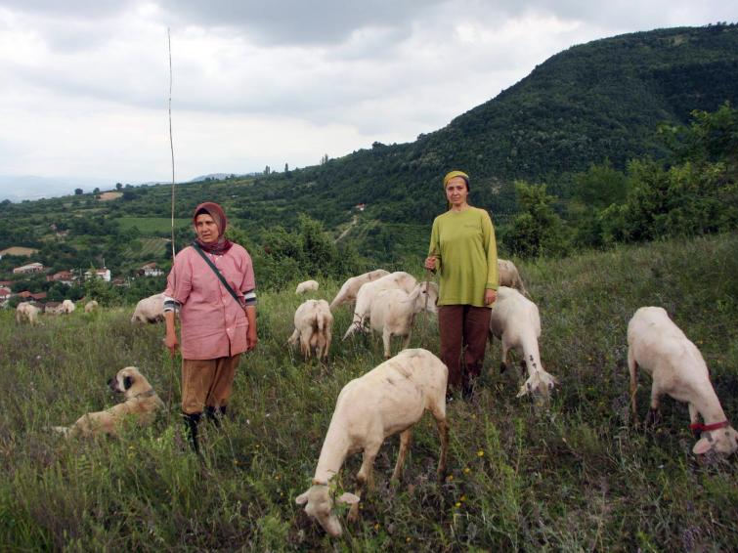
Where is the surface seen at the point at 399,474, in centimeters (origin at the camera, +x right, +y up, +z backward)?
(21, -143, -324)

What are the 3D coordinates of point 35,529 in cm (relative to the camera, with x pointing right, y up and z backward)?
(-212, -161, -277)

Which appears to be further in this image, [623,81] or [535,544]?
[623,81]

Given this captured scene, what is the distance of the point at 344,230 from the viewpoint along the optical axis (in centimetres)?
5146

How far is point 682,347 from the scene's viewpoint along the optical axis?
367cm

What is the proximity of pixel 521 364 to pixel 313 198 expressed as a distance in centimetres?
6824

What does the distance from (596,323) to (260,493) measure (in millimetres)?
4683

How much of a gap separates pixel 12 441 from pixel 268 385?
2.42 metres

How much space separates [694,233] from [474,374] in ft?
37.5

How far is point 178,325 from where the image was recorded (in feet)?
28.9

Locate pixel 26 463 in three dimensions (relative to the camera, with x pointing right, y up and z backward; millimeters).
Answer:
(-2561, -1400, -3256)

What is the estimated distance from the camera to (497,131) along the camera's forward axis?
54960mm

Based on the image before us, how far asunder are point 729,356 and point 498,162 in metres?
48.4

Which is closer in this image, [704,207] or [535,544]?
[535,544]

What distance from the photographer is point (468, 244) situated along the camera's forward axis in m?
4.32

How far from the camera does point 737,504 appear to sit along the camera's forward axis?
264 cm

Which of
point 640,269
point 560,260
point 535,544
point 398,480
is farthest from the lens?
point 560,260

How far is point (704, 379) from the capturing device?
11.3 ft

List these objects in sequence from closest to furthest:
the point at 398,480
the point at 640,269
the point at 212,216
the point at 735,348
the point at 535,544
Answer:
the point at 535,544
the point at 398,480
the point at 212,216
the point at 735,348
the point at 640,269

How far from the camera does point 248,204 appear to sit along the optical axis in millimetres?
69067

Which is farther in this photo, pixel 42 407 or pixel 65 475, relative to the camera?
pixel 42 407

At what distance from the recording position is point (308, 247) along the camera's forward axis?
21.5 metres

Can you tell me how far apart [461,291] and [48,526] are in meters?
3.64
